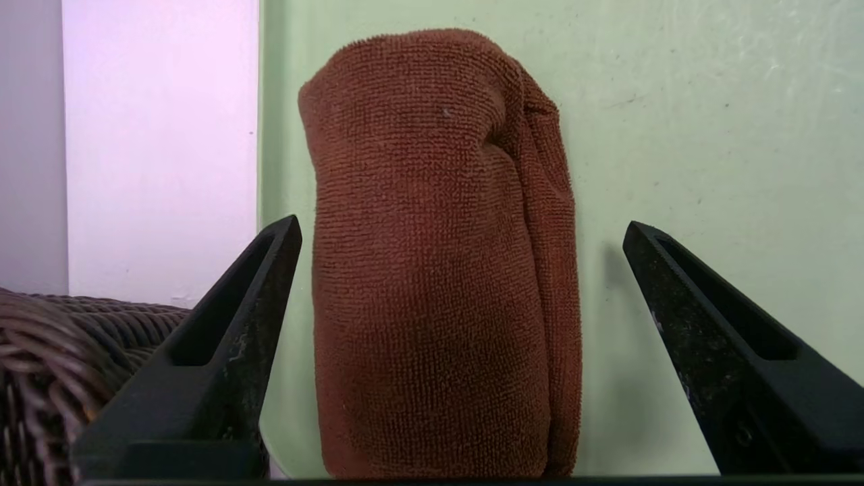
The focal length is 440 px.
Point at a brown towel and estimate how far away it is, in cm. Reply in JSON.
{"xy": [448, 339], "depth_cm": 10.6}
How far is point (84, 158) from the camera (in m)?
0.26
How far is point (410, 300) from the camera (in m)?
0.10
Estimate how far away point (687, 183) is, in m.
0.13
